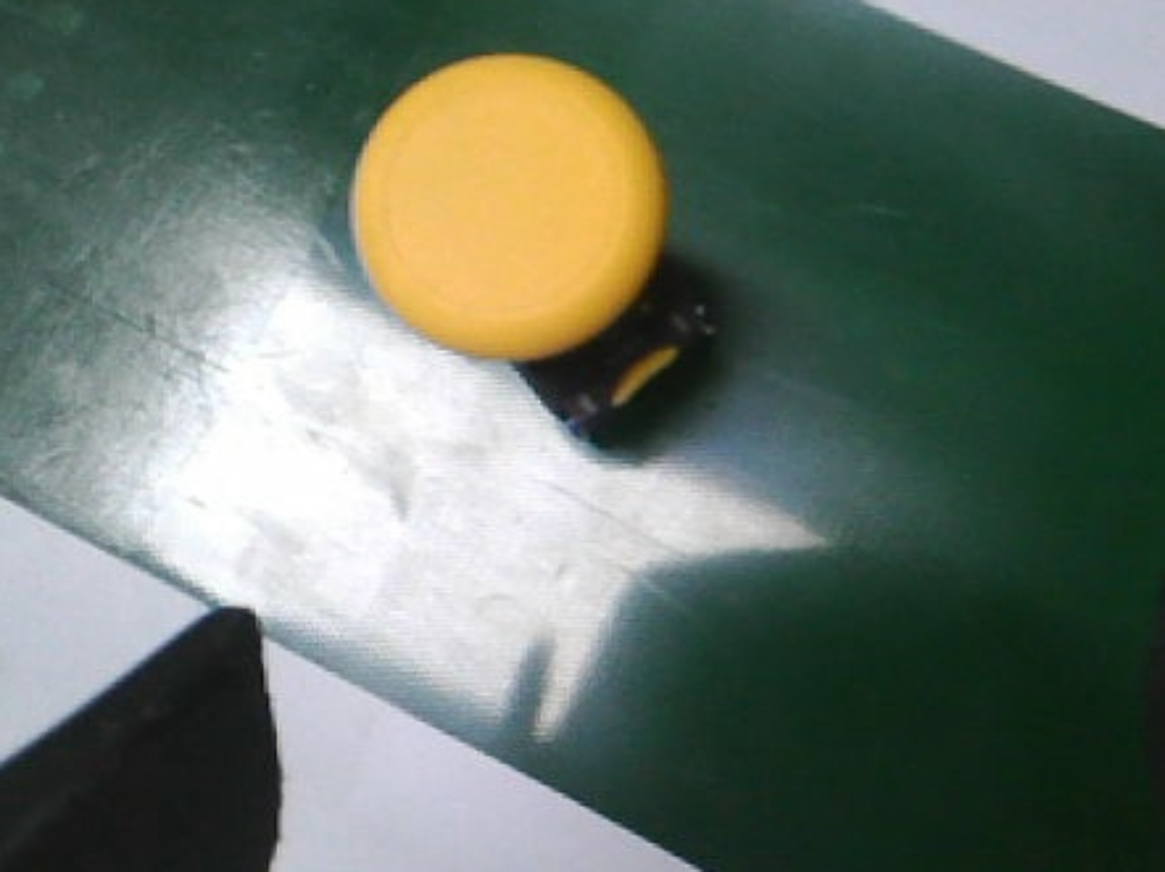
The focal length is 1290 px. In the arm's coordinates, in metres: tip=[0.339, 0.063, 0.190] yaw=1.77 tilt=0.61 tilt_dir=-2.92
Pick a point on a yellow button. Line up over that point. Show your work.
Yellow button: at (510, 183)
Going straight down, the gripper lands at: (740, 685)
Gap right in the picture ≈ -0.026 m
Gap up in the picture ≈ 0.060 m
Picture right, in the arm's axes = (cos(yaw), sin(yaw)) = (cos(1.77), sin(1.77)) = (-0.198, 0.980)
Picture up, in the arm's axes = (-sin(yaw), cos(yaw)) = (-0.980, -0.198)
Move = gap right × picture right + gap up × picture up = -0.026 × (-0.198, 0.980) + 0.060 × (-0.980, -0.198) = (-0.054, -0.037) m
Target = tip + move = (0.339, 0.063) + (-0.054, -0.037) = (0.285, 0.026) m
Length of the move = √((-0.054)² + (-0.037)²) = 0.065 m
Lined up to begin with (within 0.02 m)? 0.065 ≥ 0.02, so no
